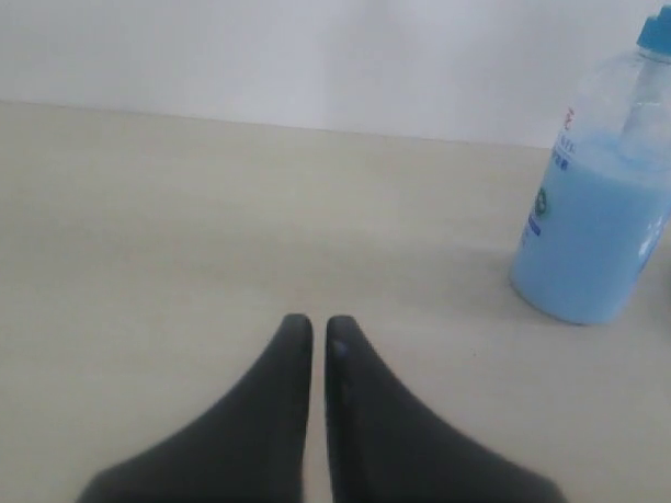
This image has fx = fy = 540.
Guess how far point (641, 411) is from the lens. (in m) ~0.351 meters
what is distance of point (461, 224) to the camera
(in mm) ~521 millimeters
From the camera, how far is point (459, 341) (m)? ~0.388 meters
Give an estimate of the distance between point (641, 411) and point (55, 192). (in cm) ~50.3 centimeters
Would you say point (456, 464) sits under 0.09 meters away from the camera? Yep
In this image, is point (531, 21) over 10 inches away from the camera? Yep
